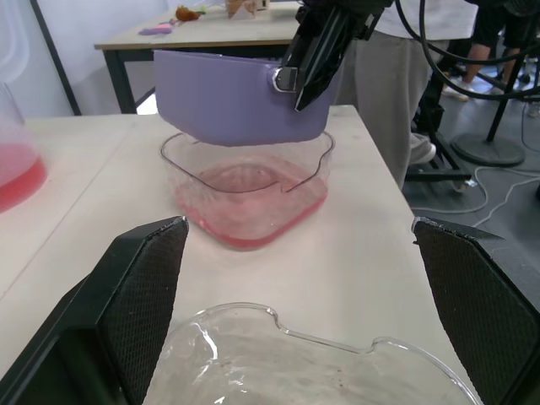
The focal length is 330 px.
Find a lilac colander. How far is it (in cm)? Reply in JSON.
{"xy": [236, 102], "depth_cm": 24.4}
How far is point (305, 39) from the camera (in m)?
0.260
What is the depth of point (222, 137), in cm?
25.7
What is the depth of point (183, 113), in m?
0.269
